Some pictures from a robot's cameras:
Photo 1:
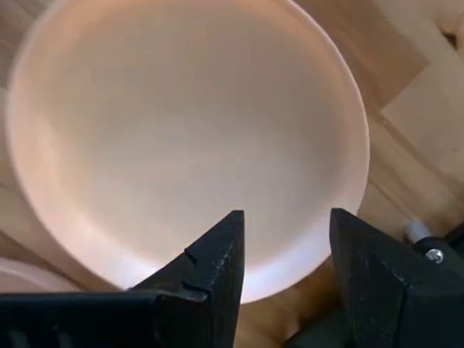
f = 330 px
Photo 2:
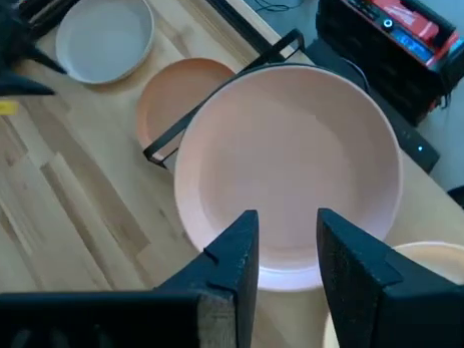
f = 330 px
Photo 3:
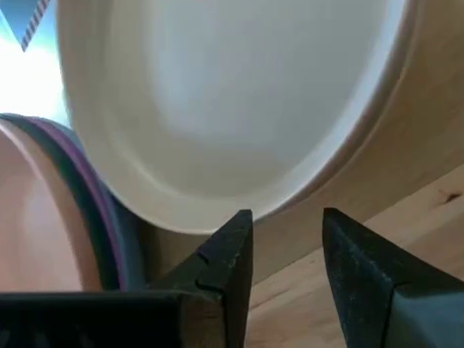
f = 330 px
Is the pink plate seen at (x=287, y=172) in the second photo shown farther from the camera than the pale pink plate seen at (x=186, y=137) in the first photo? yes
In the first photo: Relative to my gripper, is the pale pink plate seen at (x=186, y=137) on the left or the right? left
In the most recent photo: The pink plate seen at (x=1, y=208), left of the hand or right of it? left
